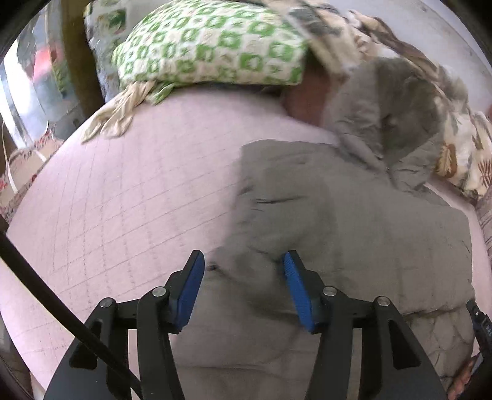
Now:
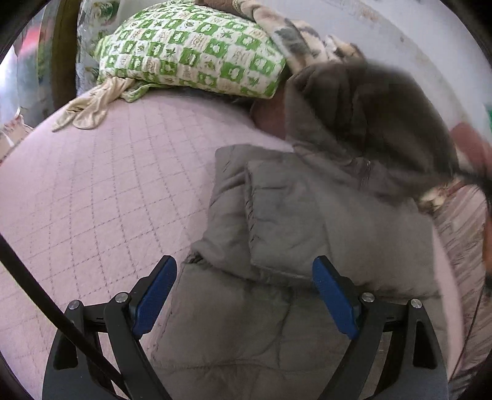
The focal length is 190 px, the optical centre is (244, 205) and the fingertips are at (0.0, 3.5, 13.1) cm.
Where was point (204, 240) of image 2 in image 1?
[224, 246]
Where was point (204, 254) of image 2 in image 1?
[220, 264]
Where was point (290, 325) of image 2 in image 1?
[303, 335]
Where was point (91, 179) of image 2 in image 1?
[120, 188]
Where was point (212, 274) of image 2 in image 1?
[228, 282]
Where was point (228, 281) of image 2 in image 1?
[244, 290]
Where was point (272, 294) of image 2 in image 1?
[286, 306]
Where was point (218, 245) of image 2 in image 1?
[234, 253]
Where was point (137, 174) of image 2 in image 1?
[163, 179]
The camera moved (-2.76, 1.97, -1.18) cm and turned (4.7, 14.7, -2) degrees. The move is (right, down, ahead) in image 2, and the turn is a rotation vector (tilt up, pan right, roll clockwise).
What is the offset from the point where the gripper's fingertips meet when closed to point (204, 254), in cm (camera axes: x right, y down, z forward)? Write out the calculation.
Match in image 1: (220, 264)
Lens distortion: small
Corrected for the turn = (220, 264) rotated by (-4.7, -14.7, 2) degrees = (163, 285)
Shift in x = 163 - 204 = -41 px
Pixels from centre = 163 - 244 = -81 px
Depth = (focal length * move right - pixels from centre * move ahead) / shift = (190 * (-2.76) - (-81) * (-1.18)) / (-41) = (-524.4 - 95.58) / (-41) = -619.98 / (-41) = 15.1 cm
Right of the camera ≈ -3.3 cm
Down from the camera ≈ 4.1 cm
Offset = (right, down, depth) - fingertips = (-3.3, 4.1, 15.1) - (0.0, 3.5, 13.1) = (-3.3, 0.6, 2.0) cm
If I closed now, would that point be between the fingertips? no
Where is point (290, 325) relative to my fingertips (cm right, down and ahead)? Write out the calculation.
Match in image 1: (303, 335)
Lens distortion: too large to triangulate
Depth ≈ 14.1 cm
Right of the camera ≈ 4.0 cm
Down from the camera ≈ 10.6 cm
Offset = (right, down, depth) - fingertips = (4.0, 10.6, 14.1) - (0.0, 3.5, 13.1) = (4.0, 7.1, 1.0) cm
If I closed now, would that point be between the fingertips? no
